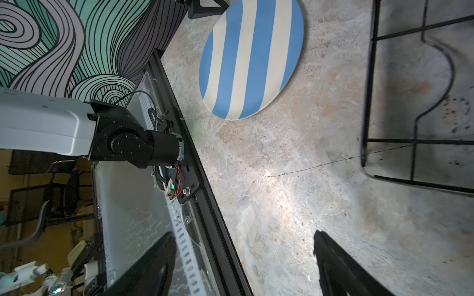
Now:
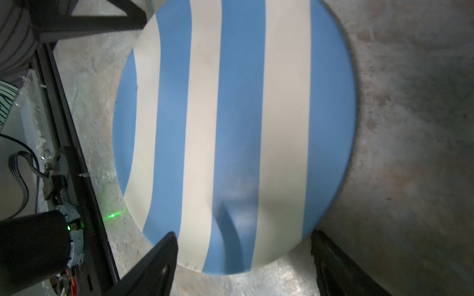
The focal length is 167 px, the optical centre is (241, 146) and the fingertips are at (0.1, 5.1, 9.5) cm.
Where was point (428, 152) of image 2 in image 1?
[344, 61]
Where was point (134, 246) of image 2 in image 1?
[211, 146]
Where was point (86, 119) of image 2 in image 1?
[182, 90]
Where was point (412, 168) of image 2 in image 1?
[338, 68]
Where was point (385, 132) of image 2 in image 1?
[328, 57]
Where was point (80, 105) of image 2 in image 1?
[178, 84]
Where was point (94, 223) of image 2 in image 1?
[188, 142]
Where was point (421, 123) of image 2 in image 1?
[341, 50]
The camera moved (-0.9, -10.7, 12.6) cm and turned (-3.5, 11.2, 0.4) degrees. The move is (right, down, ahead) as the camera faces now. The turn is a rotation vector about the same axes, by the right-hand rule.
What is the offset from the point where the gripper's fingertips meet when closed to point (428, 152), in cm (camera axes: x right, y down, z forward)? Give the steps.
Match in image 1: (344, 61)
Lens distortion: small
Without the rotation = (344, 61) rotated by (3.5, -11.2, -0.4) degrees = (305, 56)
Shift in x = 305 − 428 = -123 px
Pixels from centre = 305 − 241 = 64 px
Depth = (focal length × move right − pixels from centre × move ahead) / shift = (167 × (-0.9) − 64 × 12.6) / (-123) = (-150.3 − 806.4) / (-123) = -956.7 / (-123) = 7.8 cm
Right of the camera = (x − centre x) × depth / focal length = (428 − 241) × 7.8 / 167 = 8.7 cm
Down from the camera = (y − centre y) × depth / focal length = (152 − 146) × 7.8 / 167 = 0.3 cm
From the fingertips = (right, down, depth) − fingertips = (8.7, 0.3, 7.8) − (0.1, 5.1, 9.5) = (8.6, -4.8, -1.7) cm
Between the fingers? no
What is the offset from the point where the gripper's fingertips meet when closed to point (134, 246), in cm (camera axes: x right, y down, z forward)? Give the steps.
Match in image 1: (211, 146)
Lens distortion: small
Without the rotation = (211, 146) rotated by (3.5, -11.2, -0.4) degrees = (175, 136)
Shift in y = 136 − 246 = -110 px
Pixels from centre = 136 − 146 = -10 px
Depth = (focal length × move down − pixels from centre × move ahead) / shift = (167 × (-10.7) − (-10) × 12.6) / (-110) = (-1786.9 − (-126)) / (-110) = -1660.9 / (-110) = 15.1 cm
Right of the camera ≈ -9.8 cm
Down from the camera ≈ 8.5 cm
From the fingertips = (right, down, depth) − fingertips = (-9.8, 8.5, 15.1) − (0.1, 5.1, 9.5) = (-9.9, 3.4, 5.6) cm
Between the fingers? no
